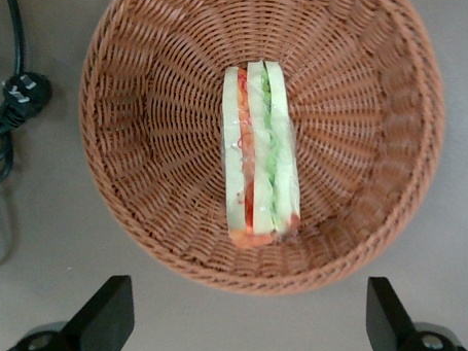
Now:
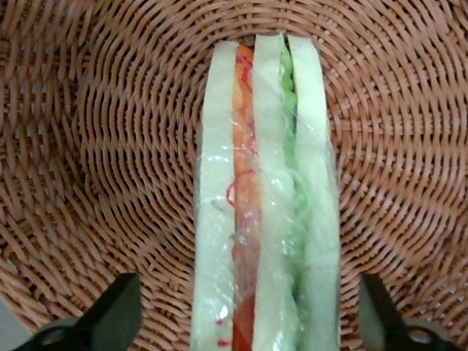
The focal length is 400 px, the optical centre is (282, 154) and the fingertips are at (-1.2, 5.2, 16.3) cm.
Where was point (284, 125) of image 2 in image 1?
[264, 109]
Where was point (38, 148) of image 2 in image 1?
[128, 136]
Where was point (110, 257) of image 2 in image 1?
[171, 200]
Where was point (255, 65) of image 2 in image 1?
[248, 79]
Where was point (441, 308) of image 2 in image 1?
[367, 210]
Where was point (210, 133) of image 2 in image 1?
[227, 115]
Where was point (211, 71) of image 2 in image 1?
[224, 84]
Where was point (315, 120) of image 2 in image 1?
[281, 106]
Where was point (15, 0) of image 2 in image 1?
[116, 54]
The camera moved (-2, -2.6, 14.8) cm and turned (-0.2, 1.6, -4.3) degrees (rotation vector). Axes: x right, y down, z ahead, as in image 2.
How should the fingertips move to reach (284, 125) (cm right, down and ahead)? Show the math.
In image 1: (264, 109)
Lens distortion: small
Corrected for the turn = (264, 109) rotated by (0.2, -1.6, 4.3) degrees = (256, 106)
Disparity in x = 256 - 284 = -28 px
Pixels from centre = 256 - 282 = -26 px
Depth = (focal length × move right - pixels from centre × move ahead) / disparity = (400 × (-2) - (-26) × 14.8) / (-28) = (-800 - (-384.8)) / (-28) = -415.2 / (-28) = 14.8 cm
Right of the camera = (x - centre x) × depth / focal length = (284 - 282) × 14.8 / 400 = 0.1 cm
Down from the camera = (y - centre y) × depth / focal length = (125 - 154) × 14.8 / 400 = -1.1 cm
Offset = (right, down, depth) - fingertips = (0.1, -1.1, 14.8) - (-1.2, 5.2, 16.3) = (1.3, -6.3, -1.5) cm
Between the fingers? no
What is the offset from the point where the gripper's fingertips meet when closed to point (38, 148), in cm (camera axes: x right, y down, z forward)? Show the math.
In image 1: (128, 136)
Lens distortion: small
Corrected for the turn = (128, 136) rotated by (0.2, -1.6, 4.3) degrees = (117, 122)
Disparity in x = 117 - 38 = 79 px
Pixels from centre = 117 - 282 = -165 px
Depth = (focal length × move right - pixels from centre × move ahead) / disparity = (400 × (-2) - (-165) × 14.8) / 79 = (-800 - (-2442)) / 79 = 1642 / 79 = 20.8 cm
Right of the camera = (x - centre x) × depth / focal length = (38 - 282) × 20.8 / 400 = -12.7 cm
Down from the camera = (y - centre y) × depth / focal length = (148 - 154) × 20.8 / 400 = -0.3 cm
Offset = (right, down, depth) - fingertips = (-12.7, -0.3, 20.8) - (-1.2, 5.2, 16.3) = (-11.5, -5.5, 4.5) cm
Between the fingers? no
